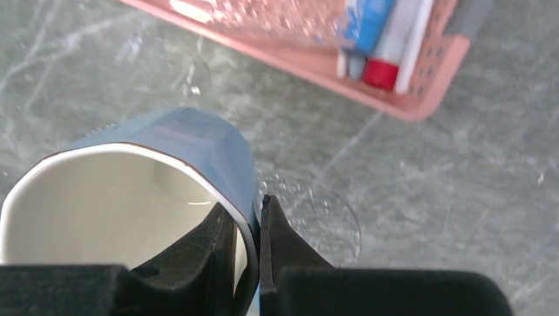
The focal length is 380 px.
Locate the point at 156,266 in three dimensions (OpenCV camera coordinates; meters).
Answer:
(-0.026, 0.022, 0.077)

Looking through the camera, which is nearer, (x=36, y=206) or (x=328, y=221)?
(x=36, y=206)

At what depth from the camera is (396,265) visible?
0.38 m

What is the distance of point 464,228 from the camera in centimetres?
36.7

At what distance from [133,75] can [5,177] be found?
16.8cm

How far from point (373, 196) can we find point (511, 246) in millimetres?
144

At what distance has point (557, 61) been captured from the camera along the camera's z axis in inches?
13.21

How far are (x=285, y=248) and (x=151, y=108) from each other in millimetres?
289

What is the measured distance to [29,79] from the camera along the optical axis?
338mm

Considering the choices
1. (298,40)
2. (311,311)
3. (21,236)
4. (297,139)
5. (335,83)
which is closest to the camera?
(311,311)

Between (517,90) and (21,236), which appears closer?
(21,236)

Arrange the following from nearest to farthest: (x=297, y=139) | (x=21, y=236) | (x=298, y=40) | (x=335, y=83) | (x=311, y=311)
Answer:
(x=311, y=311), (x=21, y=236), (x=335, y=83), (x=298, y=40), (x=297, y=139)

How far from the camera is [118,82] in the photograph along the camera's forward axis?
0.34m

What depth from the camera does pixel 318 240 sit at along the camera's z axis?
369mm

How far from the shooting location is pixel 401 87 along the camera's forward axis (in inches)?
11.46

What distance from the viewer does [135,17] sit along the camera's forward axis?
32.8 centimetres

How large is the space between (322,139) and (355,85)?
0.06 metres

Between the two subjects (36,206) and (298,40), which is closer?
(36,206)

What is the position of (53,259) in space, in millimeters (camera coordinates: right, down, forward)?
(-83, 37, 134)

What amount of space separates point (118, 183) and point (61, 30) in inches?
9.78

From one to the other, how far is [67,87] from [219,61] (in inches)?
5.70

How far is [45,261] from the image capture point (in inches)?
5.18

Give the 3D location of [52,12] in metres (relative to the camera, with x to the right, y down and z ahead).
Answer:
(-0.205, -0.131, 0.326)
